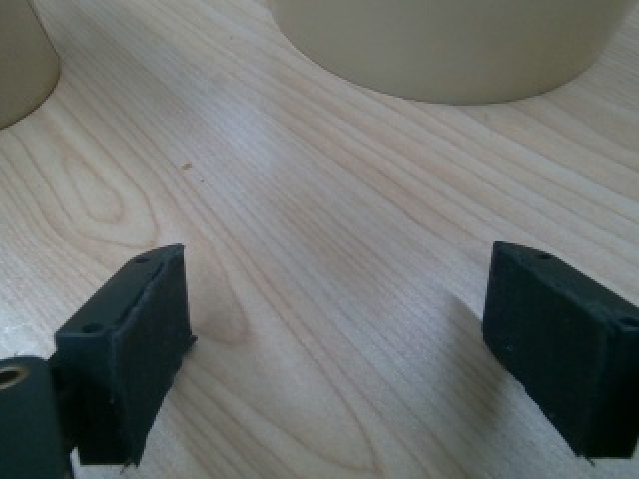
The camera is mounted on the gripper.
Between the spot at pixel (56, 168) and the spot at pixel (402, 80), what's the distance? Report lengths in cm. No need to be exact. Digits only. 11
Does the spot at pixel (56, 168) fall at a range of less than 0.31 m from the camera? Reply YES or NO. YES
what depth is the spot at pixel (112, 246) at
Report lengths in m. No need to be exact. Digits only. 0.11
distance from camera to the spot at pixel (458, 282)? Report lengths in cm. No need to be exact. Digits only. 11
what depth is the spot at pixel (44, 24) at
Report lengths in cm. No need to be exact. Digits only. 16
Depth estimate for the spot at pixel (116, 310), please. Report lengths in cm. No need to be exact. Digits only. 6
